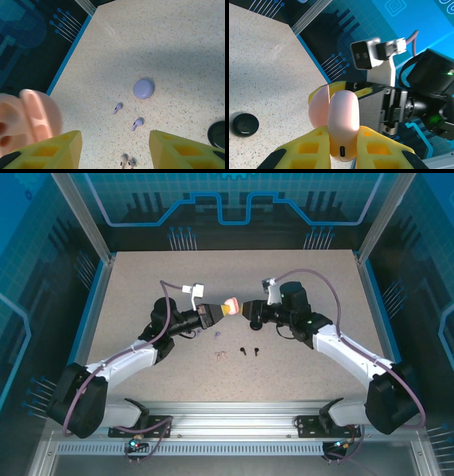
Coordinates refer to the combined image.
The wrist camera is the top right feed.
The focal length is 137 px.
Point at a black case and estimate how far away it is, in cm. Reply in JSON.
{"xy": [245, 123], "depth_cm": 26.9}
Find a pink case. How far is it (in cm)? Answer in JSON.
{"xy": [343, 120], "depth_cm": 7.9}
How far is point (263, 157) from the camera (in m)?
0.28
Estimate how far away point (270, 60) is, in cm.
46.2
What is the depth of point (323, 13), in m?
0.74
